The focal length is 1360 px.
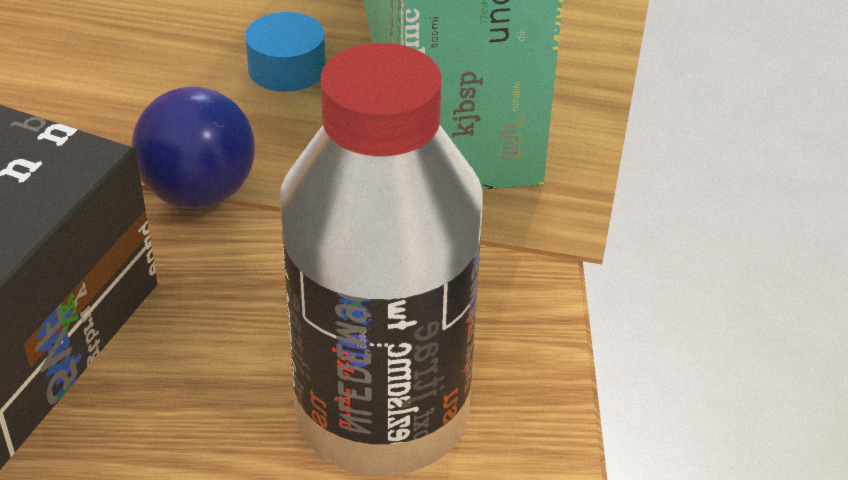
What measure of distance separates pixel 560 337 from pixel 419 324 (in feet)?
0.316

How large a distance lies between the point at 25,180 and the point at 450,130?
0.481 feet

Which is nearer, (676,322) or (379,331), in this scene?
(379,331)

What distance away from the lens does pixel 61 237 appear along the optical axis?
1.292 ft

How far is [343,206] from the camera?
341mm

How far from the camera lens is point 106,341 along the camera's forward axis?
43.7cm

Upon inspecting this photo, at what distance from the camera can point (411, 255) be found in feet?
1.127

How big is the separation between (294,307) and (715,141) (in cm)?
141.8

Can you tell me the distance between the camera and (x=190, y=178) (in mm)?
458

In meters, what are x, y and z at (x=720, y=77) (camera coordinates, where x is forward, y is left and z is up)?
(1.826, -0.399, 0.219)

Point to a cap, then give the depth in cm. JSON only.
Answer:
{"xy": [285, 51], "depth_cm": 52.7}

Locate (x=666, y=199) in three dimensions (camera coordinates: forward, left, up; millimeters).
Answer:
(1641, -294, 49)

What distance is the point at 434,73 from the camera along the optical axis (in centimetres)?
33.8

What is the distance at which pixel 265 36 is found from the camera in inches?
21.02

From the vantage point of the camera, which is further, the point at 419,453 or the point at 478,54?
the point at 478,54

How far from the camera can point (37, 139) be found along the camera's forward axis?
1.374ft

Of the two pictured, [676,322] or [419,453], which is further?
[676,322]

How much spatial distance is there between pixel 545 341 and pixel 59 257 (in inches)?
6.16
